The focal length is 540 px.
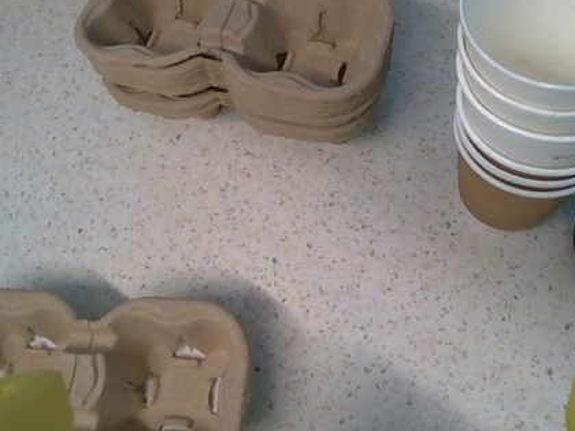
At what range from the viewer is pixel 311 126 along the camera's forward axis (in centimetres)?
35.3

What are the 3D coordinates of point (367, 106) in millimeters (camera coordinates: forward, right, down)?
(343, 52, -71)

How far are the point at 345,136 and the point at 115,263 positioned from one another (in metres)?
0.192

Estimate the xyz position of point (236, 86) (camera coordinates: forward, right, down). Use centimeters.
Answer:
(34.4, -3.3, -8.3)

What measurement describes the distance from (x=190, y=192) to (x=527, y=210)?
240 millimetres

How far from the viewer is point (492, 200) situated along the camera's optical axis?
0.310 meters

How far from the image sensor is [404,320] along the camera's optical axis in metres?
0.349

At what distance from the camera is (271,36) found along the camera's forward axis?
372mm

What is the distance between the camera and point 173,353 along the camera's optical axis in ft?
1.200

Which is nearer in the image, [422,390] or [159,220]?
[422,390]

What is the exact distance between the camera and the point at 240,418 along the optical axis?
300 mm

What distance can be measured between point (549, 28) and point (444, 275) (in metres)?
0.170

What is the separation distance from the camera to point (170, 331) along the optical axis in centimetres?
34.2

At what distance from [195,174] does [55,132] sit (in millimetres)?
138

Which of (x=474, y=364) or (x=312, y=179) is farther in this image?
(x=312, y=179)

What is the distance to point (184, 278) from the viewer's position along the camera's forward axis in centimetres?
38.7

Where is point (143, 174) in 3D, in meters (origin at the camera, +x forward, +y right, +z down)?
(0.429, -0.114, -0.033)

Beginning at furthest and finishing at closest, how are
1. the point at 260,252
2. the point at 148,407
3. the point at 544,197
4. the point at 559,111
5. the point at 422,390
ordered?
the point at 260,252 > the point at 148,407 > the point at 422,390 > the point at 544,197 > the point at 559,111

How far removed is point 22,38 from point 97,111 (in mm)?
131

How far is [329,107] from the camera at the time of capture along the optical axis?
1.071 ft

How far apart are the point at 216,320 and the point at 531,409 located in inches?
7.68

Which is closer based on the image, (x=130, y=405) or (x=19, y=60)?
(x=130, y=405)

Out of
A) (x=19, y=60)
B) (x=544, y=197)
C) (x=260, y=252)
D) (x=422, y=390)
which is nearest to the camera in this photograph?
(x=544, y=197)
